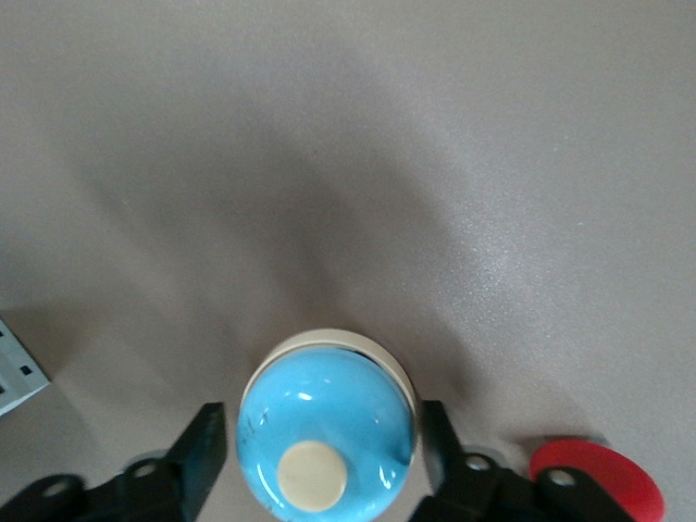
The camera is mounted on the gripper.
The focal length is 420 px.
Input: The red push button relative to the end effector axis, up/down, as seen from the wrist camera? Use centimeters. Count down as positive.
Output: 0.4
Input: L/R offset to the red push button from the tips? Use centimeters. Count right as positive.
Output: 9.5
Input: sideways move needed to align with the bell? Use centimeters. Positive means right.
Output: 0.4
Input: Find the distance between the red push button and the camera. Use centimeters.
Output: 13.2
